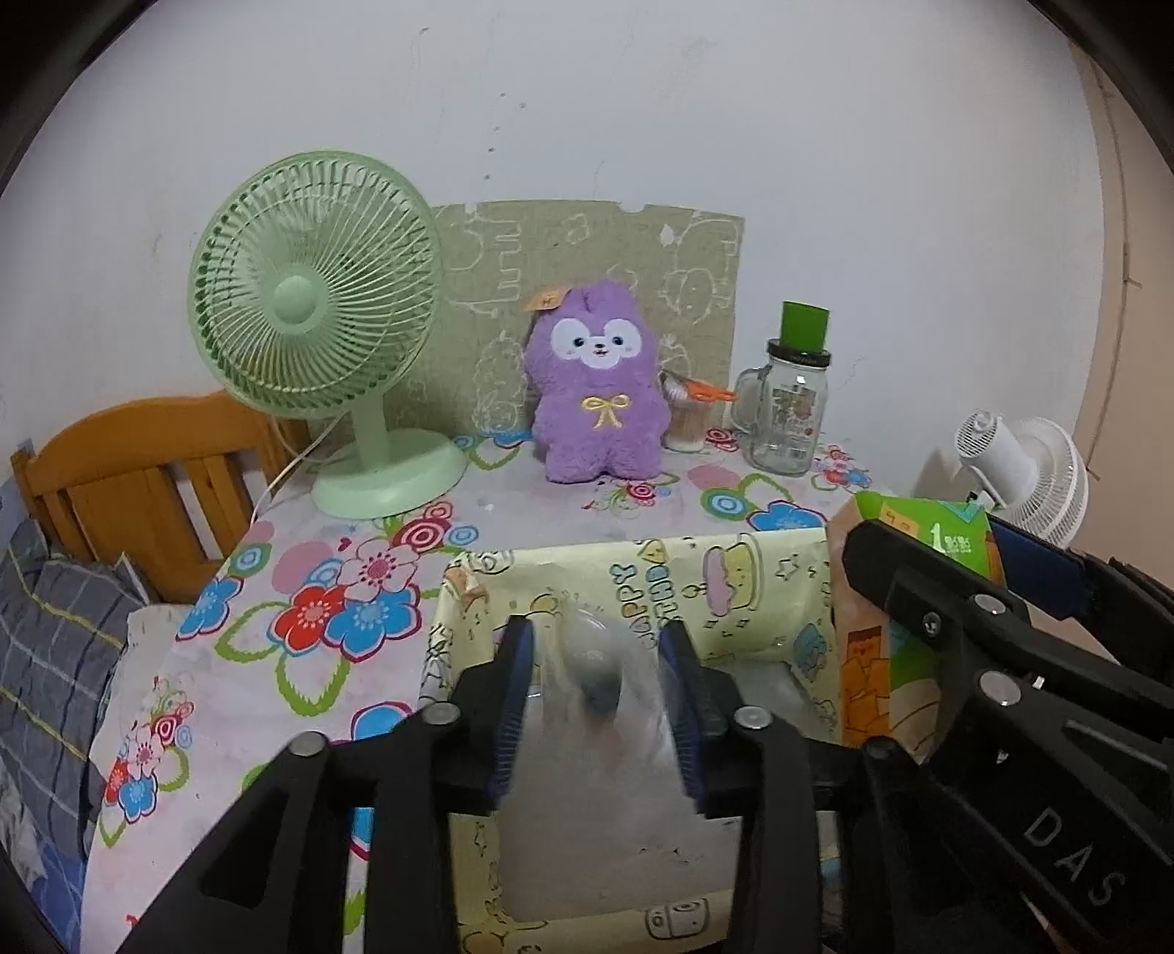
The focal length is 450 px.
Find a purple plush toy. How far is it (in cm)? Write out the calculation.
Pixel: (599, 388)
Endpoints: (535, 389), (658, 376)
Apparent size = √((658 - 535)² + (389 - 376)²) = 124 px
True size ≈ 12.6 cm
Distance = focal length · true size / apparent size = 450 · 12.6 / 124 = 45.7 cm
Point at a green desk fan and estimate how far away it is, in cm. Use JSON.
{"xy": [322, 323], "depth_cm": 25.7}
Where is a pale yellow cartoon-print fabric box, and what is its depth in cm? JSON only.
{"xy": [734, 587], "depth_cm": 21.0}
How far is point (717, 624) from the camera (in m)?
0.22
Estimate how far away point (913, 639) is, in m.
0.08
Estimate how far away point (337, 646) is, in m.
0.26
